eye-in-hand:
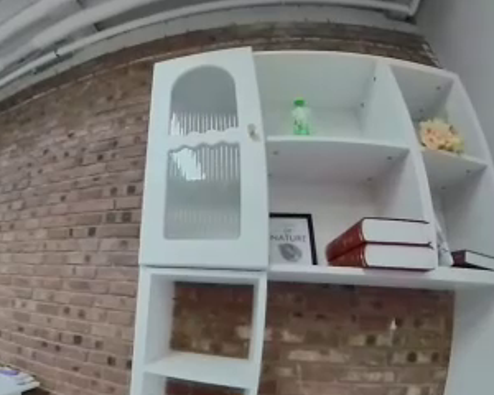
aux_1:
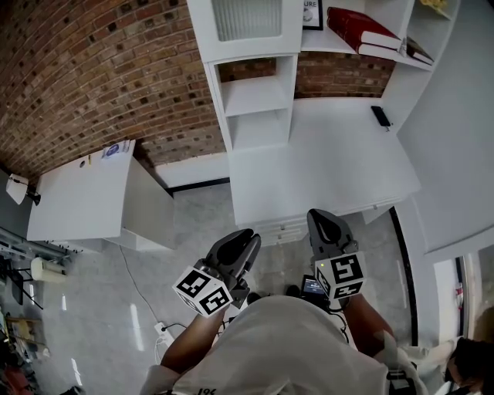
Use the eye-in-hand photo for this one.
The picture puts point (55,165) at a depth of 1028 mm.
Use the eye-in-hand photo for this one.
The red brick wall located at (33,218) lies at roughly 916 mm from the camera.
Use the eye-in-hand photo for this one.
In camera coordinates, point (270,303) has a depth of 797 mm.
